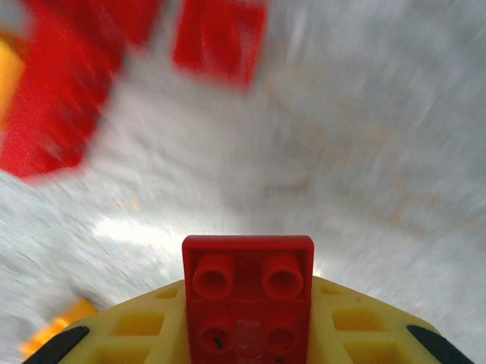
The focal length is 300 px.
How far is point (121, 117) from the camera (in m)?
0.142
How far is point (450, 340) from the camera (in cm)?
15.0
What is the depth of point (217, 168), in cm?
14.3
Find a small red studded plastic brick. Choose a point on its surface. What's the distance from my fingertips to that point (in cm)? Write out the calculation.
Where the fingertips would meet: pixel (247, 294), depth ≈ 9.3 cm
Small red studded plastic brick: pixel (248, 283), depth ≈ 7.3 cm
Forward = object depth - fingertip depth = 7.3 - 9.3 = -2.0 cm
Right of the fingertips ≈ 0.0 cm
Down from the fingertips ≈ -1.0 cm
Straight-line distance = √(forward² + right² + down²) = √((-2.0)² + 0.0² + (-1.0)²) = 2.2 cm
